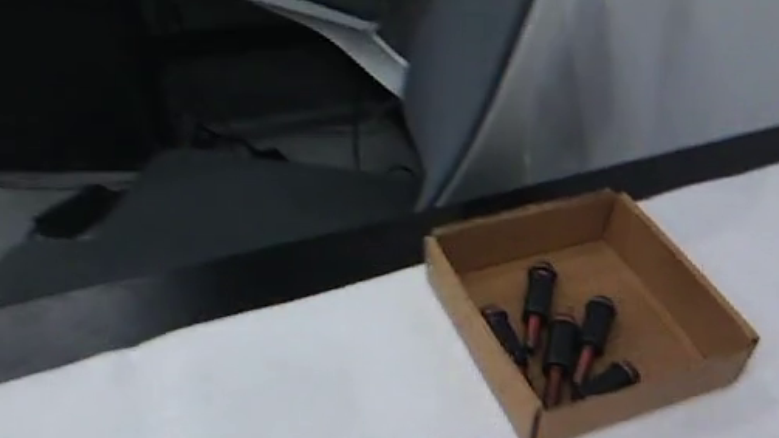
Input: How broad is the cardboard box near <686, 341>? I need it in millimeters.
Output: 153
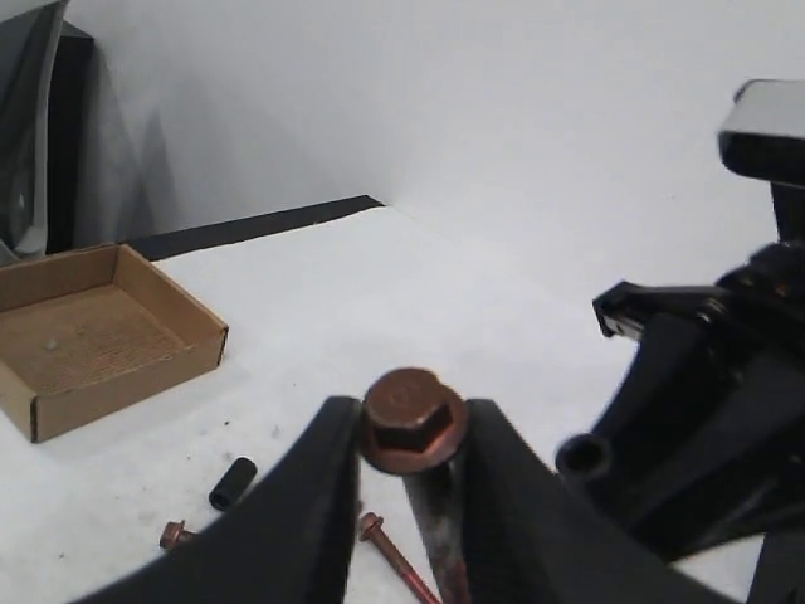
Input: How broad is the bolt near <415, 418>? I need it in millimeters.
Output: 18
